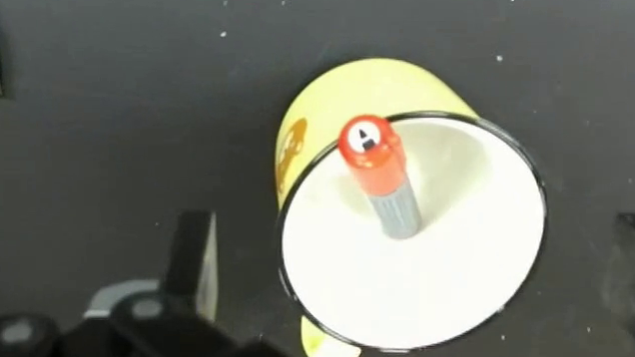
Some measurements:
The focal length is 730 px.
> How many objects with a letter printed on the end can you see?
There is one.
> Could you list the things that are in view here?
There is a yellow mug with a white interior and black rim, a red and grey marker, and part of a dark gripper, all over a dark surface.
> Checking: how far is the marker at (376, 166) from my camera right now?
22.5cm
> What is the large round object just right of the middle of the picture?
A yellow enamel-style mug with a white inside
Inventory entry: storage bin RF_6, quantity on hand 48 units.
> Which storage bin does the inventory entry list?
The entry lists storage bin RF_6.
